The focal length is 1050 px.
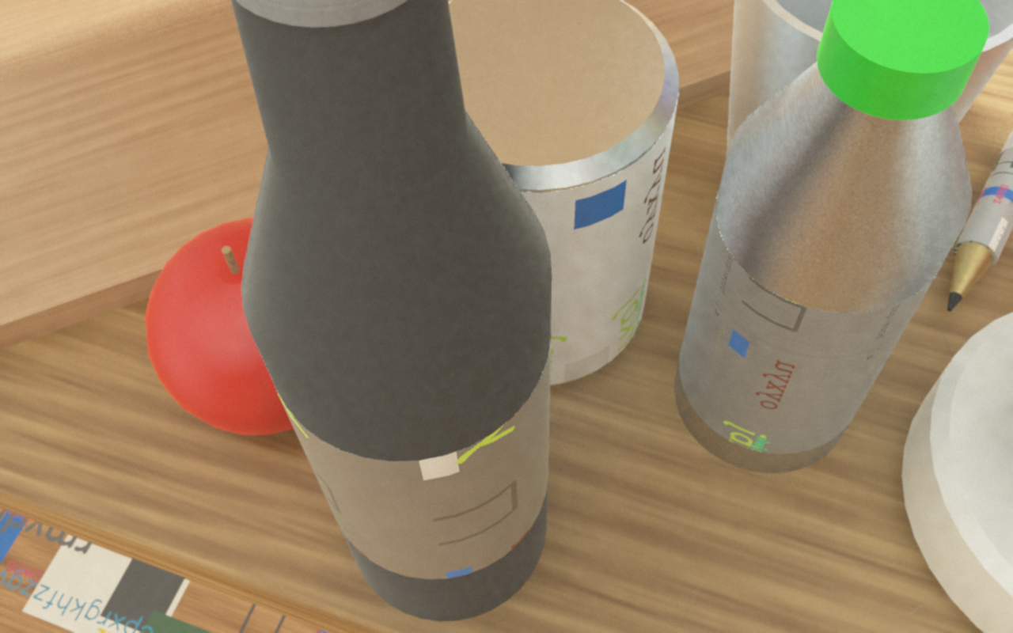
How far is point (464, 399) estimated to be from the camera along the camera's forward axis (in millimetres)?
191

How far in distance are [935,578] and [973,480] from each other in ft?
0.126

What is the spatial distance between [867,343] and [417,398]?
129mm

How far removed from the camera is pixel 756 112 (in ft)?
0.812

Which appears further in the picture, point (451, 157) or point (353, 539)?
point (353, 539)

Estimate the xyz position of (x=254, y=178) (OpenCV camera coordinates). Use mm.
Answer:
(-91, -50, 377)

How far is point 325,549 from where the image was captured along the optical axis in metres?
0.317

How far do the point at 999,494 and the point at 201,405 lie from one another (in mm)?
223

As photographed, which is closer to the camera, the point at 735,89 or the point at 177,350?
the point at 177,350

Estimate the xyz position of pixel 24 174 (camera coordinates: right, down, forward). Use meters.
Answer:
(-0.175, -0.052, 0.381)

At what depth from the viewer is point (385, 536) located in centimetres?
24.7

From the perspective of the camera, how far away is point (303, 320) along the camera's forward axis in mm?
179

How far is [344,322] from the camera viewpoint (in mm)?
176

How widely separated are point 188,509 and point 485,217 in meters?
0.193

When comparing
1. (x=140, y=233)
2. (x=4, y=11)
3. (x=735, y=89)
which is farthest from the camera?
(x=4, y=11)

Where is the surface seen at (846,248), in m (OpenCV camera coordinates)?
(0.074, -0.015, 0.229)

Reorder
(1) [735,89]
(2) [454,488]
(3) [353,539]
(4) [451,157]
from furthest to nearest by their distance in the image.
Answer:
(1) [735,89] > (3) [353,539] > (2) [454,488] > (4) [451,157]

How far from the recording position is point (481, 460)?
0.711 feet

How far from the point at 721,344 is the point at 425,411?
11.8cm

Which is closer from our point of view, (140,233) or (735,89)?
(735,89)

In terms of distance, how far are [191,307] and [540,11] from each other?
126mm

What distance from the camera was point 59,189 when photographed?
14.83 inches

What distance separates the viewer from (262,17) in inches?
5.24
